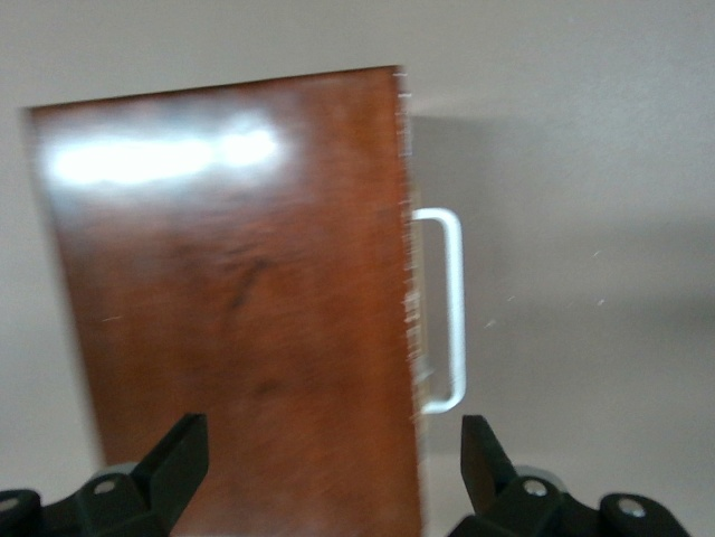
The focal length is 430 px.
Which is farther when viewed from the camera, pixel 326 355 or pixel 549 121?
pixel 549 121

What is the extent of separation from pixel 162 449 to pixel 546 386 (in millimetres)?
473

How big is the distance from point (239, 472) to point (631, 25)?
541 millimetres

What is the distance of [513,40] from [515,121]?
7.9cm

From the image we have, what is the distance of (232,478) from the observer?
1.081 ft

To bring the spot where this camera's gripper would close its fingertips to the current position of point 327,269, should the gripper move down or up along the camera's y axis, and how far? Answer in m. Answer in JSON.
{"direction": "up", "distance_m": 0.065}

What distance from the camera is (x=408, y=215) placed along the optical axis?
0.905ft

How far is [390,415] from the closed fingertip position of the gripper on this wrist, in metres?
0.147

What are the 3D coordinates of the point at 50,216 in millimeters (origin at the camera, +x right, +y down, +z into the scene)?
(-220, -40, 305)

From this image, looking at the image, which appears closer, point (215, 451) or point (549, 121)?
point (215, 451)

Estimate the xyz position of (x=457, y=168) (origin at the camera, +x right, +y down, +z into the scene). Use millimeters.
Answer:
(104, -113, 468)

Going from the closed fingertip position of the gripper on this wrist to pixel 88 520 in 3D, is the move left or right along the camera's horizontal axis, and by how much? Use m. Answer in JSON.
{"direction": "left", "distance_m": 0.052}

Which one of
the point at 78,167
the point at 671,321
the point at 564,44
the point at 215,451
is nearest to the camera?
the point at 78,167

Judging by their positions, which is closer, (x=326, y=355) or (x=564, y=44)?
(x=326, y=355)

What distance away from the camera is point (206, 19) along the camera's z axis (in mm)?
468

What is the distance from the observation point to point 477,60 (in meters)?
0.443

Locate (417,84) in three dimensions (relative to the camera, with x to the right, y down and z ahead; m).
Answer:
(0.059, -0.199, 0.455)

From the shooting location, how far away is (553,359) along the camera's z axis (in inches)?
19.54

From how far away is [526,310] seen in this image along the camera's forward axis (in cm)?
48.9

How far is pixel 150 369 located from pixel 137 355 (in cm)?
1.4

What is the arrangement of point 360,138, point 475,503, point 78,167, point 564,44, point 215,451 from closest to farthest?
point 475,503
point 360,138
point 78,167
point 215,451
point 564,44

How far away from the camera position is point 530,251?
1.561 ft

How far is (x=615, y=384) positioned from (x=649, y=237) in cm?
17.0

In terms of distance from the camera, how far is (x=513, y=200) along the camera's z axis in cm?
46.8

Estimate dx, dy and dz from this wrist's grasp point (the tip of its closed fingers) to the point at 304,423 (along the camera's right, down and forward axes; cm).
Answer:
(-3.1, 4.6, 14.8)

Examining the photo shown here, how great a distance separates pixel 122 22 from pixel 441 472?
0.648 m

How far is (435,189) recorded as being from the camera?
47.5cm
